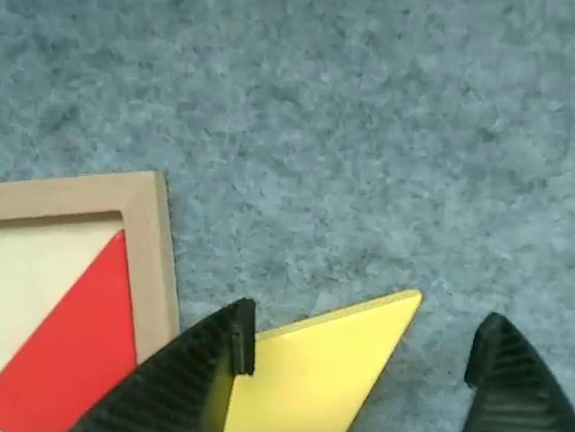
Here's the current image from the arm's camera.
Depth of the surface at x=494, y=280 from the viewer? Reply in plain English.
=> The camera is 12.5 centimetres from the surface at x=494, y=280.
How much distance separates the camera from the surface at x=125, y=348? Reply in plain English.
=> Its depth is about 12.6 centimetres.
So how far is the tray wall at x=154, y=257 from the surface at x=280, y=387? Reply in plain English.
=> It comes to 4.8 centimetres.
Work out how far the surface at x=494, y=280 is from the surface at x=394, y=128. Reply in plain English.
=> They're about 4.8 centimetres apart.
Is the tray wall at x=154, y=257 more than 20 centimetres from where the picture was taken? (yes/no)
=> no
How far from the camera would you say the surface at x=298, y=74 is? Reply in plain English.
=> Approximately 12.6 centimetres.
